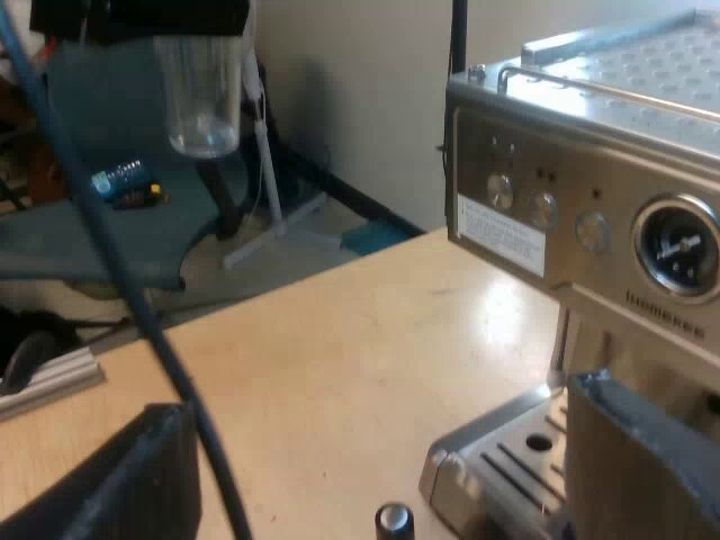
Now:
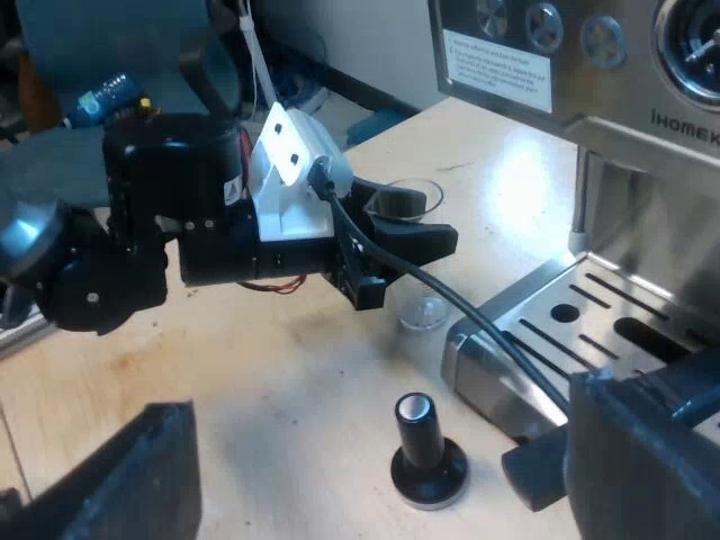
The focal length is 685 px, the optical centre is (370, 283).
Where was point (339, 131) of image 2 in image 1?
[333, 233]
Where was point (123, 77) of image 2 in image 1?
[137, 162]
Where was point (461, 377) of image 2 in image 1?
[438, 492]
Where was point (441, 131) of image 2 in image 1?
[436, 256]
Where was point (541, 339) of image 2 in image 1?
[516, 464]
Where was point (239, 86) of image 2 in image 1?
[246, 184]
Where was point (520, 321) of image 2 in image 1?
[497, 444]
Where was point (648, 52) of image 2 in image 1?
[626, 246]
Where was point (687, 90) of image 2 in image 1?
[656, 281]
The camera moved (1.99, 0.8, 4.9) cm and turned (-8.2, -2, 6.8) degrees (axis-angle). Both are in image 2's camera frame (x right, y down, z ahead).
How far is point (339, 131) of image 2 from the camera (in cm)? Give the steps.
In image 1: (333, 233)
Lens distortion: small
With the camera's turn undone = (333, 233) rotated by (8.2, 2, -6.8) degrees = (345, 137)
Shift in x = 345 − 339 = 6 px, too small to triangulate
Depth by eye ≈ 241.4 cm
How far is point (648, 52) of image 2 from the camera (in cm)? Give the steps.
In image 1: (626, 246)
Lens distortion: small
With the camera's turn undone = (626, 246) rotated by (8.2, 2, -6.8) degrees = (647, 112)
Shift in y = 112 − 52 = 60 px
Pixels from centre = 112 − 283 = -171 px
Depth = (focal length × move down − pixels from centre × move ahead) / shift = (685 × 0.8 − (-171) × 4.9) / 60 = (548 − (-837.9)) / 60 = 1385.9 / 60 = 23.1 cm
